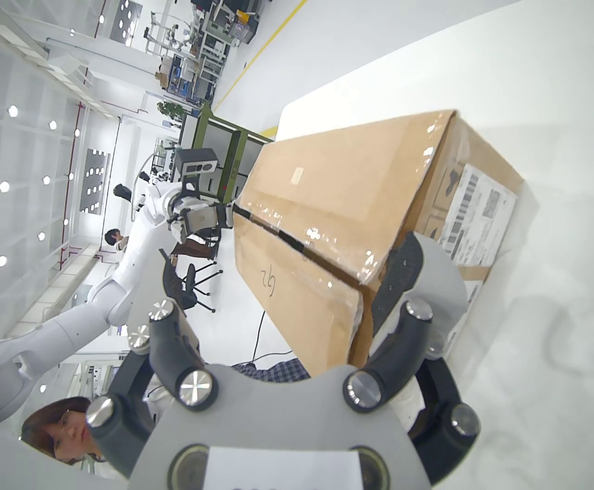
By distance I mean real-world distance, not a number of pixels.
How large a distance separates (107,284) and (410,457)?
2.185ft

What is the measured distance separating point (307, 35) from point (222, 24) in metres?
2.477

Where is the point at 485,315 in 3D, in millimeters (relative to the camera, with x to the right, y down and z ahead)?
(212, 84, 225)

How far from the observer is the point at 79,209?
4936 millimetres

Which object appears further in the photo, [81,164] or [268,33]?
[81,164]

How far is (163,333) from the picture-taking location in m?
0.073

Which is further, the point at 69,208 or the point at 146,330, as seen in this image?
the point at 69,208

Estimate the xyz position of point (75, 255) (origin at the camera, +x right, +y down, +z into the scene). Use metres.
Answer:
(-5.061, 0.426, 5.053)

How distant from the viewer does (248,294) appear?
229.6 centimetres

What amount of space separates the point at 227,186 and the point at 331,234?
185.8 cm

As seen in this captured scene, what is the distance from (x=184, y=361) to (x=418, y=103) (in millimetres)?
413

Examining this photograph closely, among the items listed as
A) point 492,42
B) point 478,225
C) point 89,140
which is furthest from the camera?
point 89,140

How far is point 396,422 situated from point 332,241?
129mm

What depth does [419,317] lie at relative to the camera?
0.069 m

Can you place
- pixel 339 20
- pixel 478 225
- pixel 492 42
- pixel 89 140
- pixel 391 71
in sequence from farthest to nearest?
pixel 89 140, pixel 339 20, pixel 391 71, pixel 492 42, pixel 478 225

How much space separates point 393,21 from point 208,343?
3.862 meters

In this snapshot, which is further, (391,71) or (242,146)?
(242,146)

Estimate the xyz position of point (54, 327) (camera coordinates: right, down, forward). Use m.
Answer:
(-0.500, 0.192, 0.440)

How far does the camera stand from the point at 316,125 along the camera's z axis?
54.9 cm

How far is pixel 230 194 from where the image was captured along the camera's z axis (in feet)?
6.286

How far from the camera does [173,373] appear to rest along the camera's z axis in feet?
0.206

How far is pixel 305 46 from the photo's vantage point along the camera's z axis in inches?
79.96

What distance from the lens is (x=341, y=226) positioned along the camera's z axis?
0.560 feet
